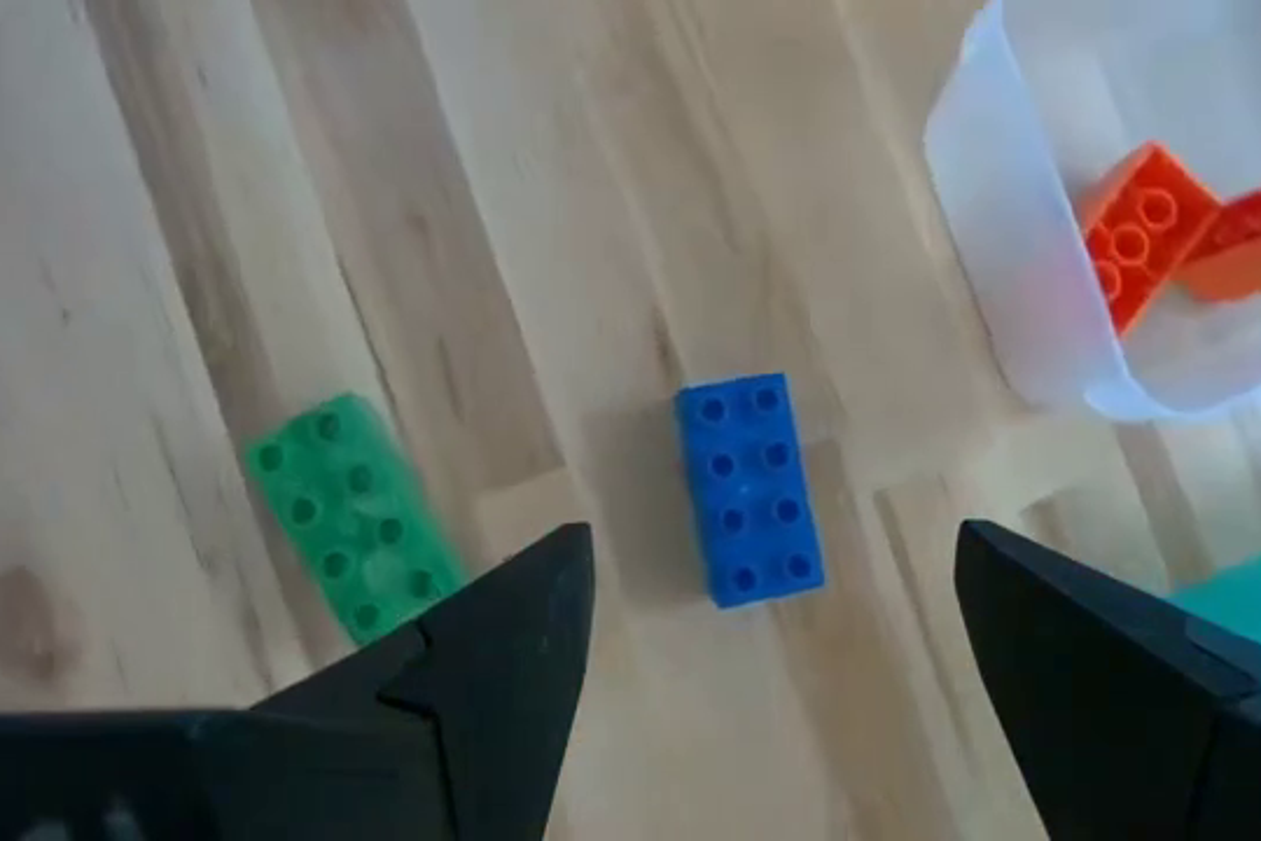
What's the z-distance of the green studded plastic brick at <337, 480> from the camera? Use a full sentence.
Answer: Relative to the camera, the green studded plastic brick at <337, 480> sits at a depth of 20.2 centimeters.
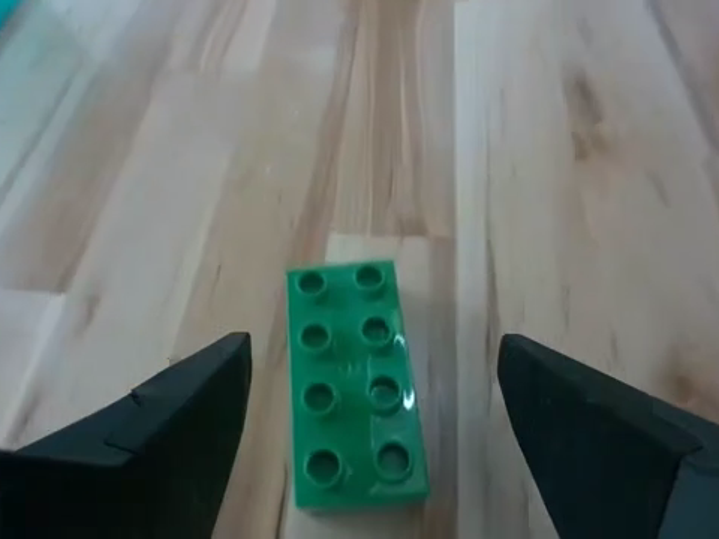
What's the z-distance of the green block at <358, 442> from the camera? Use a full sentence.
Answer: Relative to the camera, the green block at <358, 442> sits at a depth of 11.4 centimeters.
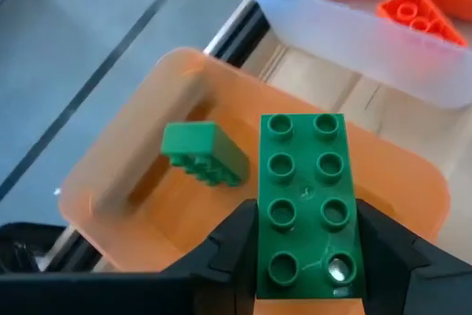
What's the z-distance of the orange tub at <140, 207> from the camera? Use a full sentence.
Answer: Relative to the camera, the orange tub at <140, 207> sits at a depth of 23.0 centimeters.
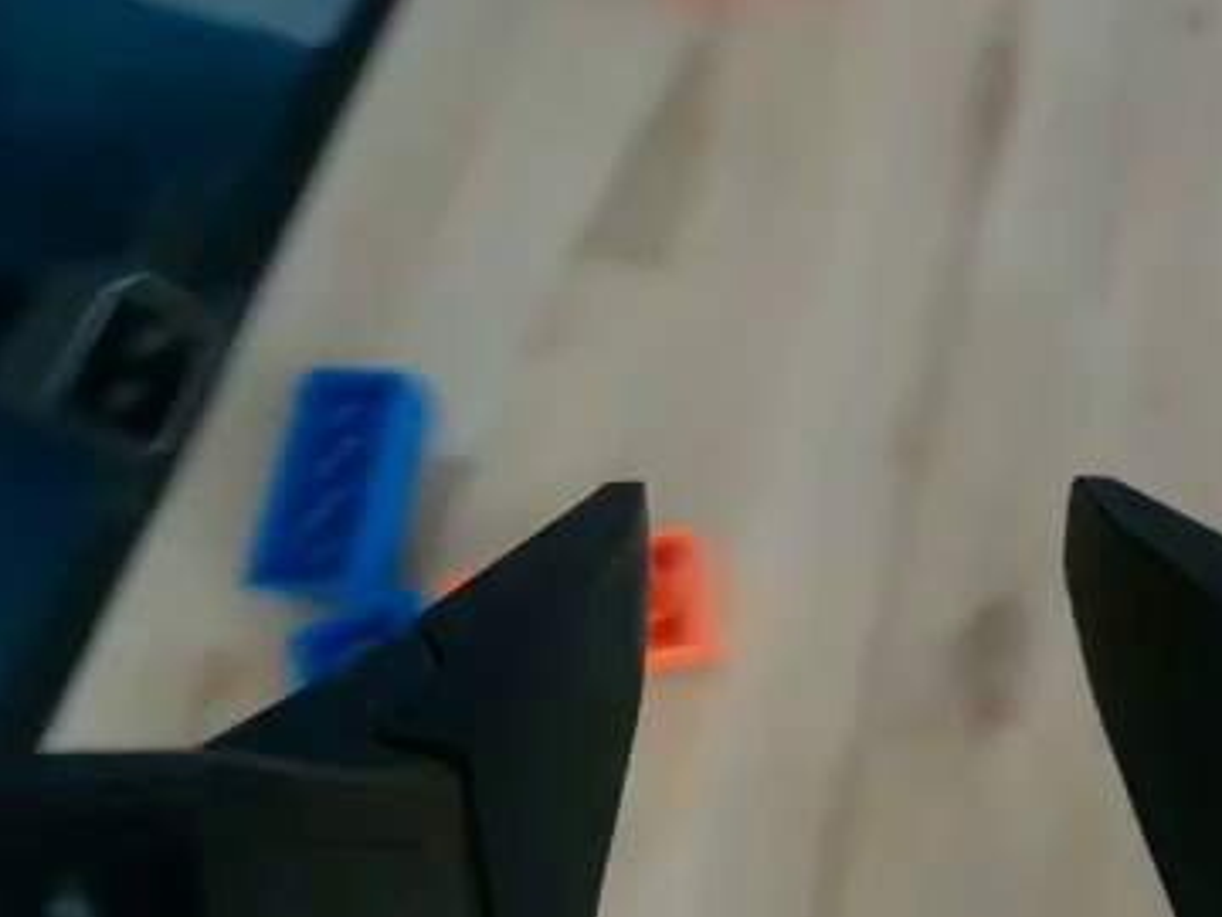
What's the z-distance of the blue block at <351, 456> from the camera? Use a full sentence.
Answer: Relative to the camera, the blue block at <351, 456> sits at a depth of 30.7 centimeters.
